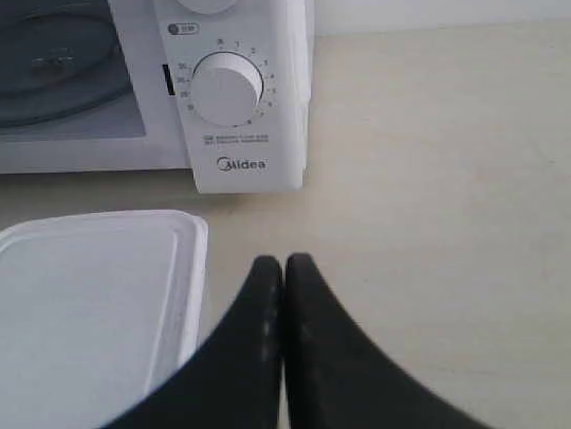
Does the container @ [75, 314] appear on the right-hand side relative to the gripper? No.
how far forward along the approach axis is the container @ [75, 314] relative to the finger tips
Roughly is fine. Something like 12 centimetres.
